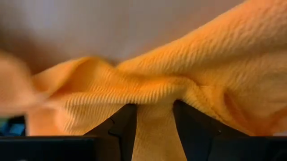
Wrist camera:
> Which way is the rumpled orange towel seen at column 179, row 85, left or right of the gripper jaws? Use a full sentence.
To center on the rumpled orange towel seen at column 179, row 85, the arm must translate right.
